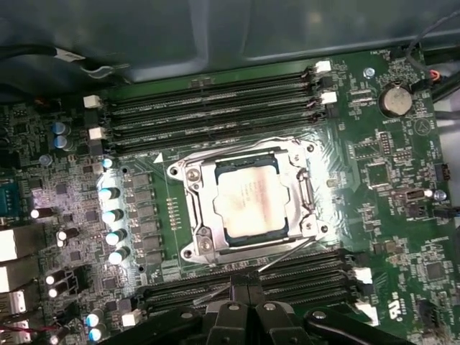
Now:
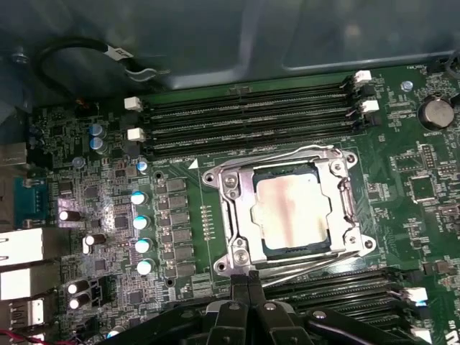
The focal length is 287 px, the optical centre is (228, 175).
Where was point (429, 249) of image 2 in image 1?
[380, 231]
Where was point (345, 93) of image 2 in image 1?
[307, 83]
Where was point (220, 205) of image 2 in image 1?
[185, 197]
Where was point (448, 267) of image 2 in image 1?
[395, 246]
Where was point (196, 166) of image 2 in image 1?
[161, 160]
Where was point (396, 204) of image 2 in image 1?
[352, 190]
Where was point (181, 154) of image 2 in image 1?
[146, 149]
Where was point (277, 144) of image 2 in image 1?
[239, 135]
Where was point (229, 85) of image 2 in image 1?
[191, 76]
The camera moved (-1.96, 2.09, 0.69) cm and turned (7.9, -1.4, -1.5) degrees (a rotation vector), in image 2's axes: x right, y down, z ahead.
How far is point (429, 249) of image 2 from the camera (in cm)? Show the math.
Same point in image 1: (380, 231)
Lens distortion: small
Without the rotation = (380, 231) rotated by (-7.9, 1.4, 1.5) degrees = (393, 279)
Disparity in x = 393 - 429 = -36 px
Pixels from centre = 393 - 228 = 165 px
Depth = (focal length · move right - pixels from centre · move ahead) / disparity = (287 · (-1.96) - 165 · 0.69) / (-36) = (-562.52 - 113.85) / (-36) = -676.37 / (-36) = 18.8 cm
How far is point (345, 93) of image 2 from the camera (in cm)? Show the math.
Same point in image 1: (307, 83)
Lens distortion: small
Without the rotation = (307, 83) rotated by (-7.9, 1.4, 1.5) degrees = (314, 127)
Disparity in y = 127 - 93 = 34 px
Pixels from centre = 127 - 175 = -48 px
Depth = (focal length · move down - pixels from centre · move ahead) / disparity = (287 · 2.09 - (-48) · 0.69) / 34 = (599.83 - (-33.12)) / 34 = 632.95 / 34 = 18.6 cm
